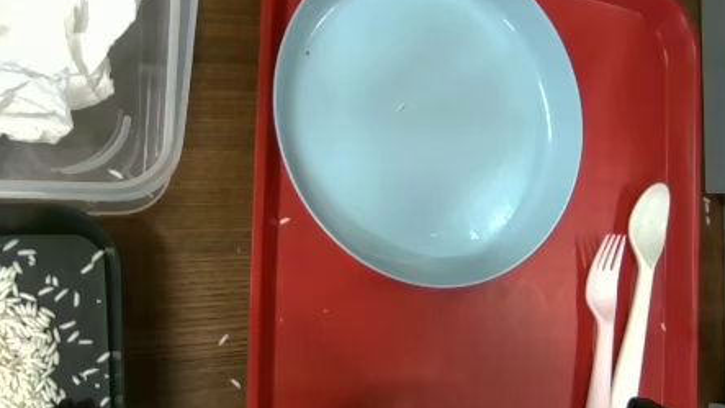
### Determine the additional camera distance of point [454, 82] over point [54, 264]. Use inches. Answer in a sentence.
Point [454, 82] is farther by 3.0 inches.

### For my depth test, please say which of point [594, 56] and point [372, 161] is the farther object. Tell me briefly.
point [594, 56]

### Does point [352, 100] sit beyond the 5 inches mark from the camera?
yes

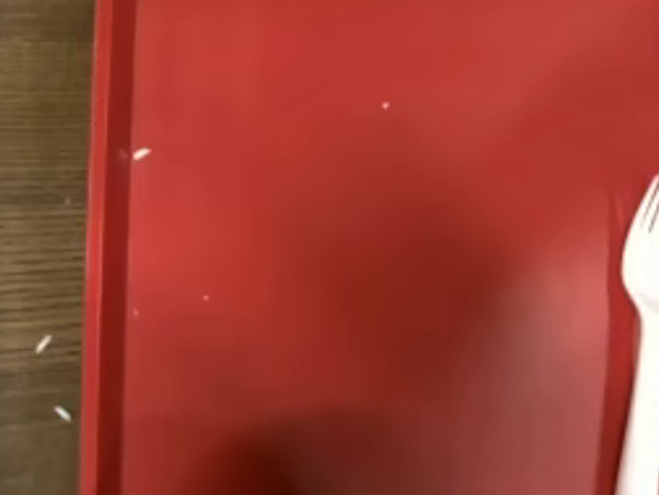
### Determine the additional camera distance of point [626, 383] over point [160, 187]. Use inches. Answer in a sentence.
Point [626, 383] is farther by 3.3 inches.

### Does point [495, 237] sit beyond the 5 inches mark from the camera?
yes

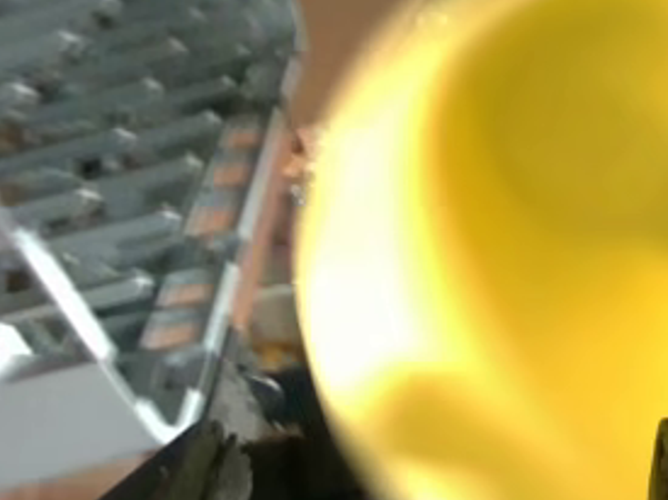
### Determine the additional camera distance of point [200, 192] over point [86, 450]. Use inches. Answer in a sentence.
Point [200, 192] is farther by 6.6 inches.

### Does point [159, 331] sit beyond the 20 inches mark from the camera?
no

